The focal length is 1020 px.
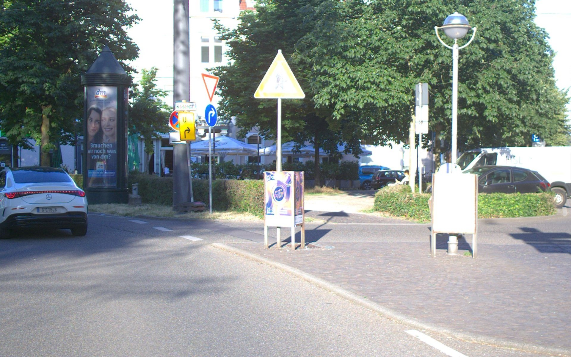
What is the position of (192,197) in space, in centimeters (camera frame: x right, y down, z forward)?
(-247, 60, 2760)

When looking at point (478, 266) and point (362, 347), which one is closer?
point (362, 347)

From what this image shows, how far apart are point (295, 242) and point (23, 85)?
22.3 metres

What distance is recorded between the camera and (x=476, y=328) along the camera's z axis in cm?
934

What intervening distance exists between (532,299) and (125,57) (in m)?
28.4

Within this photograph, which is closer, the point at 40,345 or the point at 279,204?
the point at 40,345

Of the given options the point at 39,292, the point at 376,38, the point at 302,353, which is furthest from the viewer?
the point at 376,38

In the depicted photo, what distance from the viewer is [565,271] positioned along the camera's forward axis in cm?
1444

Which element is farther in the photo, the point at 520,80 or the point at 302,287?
the point at 520,80

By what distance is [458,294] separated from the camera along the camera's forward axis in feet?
38.6

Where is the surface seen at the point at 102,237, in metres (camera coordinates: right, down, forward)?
(-3.87, 1.32, 21.74)

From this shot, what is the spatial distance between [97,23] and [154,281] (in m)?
24.2

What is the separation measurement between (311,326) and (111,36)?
28668 millimetres

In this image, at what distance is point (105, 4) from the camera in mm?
36819

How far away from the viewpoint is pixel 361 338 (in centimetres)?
890

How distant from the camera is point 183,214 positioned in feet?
88.9

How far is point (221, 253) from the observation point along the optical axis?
17.3 metres

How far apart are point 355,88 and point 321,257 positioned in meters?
15.7

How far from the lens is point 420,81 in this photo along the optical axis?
31507 mm

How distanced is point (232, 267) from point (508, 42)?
19065 mm

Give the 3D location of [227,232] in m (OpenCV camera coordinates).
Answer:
(-1.23, 1.26, 22.20)

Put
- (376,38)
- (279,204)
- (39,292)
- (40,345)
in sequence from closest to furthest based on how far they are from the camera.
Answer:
(40,345), (39,292), (279,204), (376,38)

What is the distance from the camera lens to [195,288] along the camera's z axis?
41.3 ft
